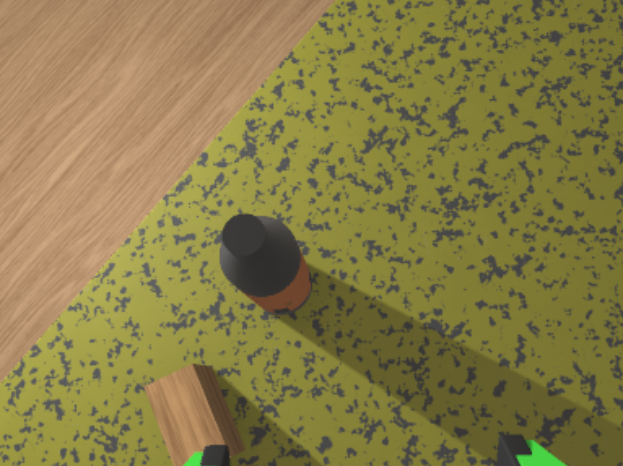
* **point 322,7 vs point 347,356 farther:** point 322,7
* **point 43,452 range from camera:** 54.5cm
* **the bottle at 265,263 z distance from camera:** 41.2cm
* **camera-to-block at 192,413 distance:** 47.9cm
* **more distant of point 0,247 / point 322,224:** point 0,247
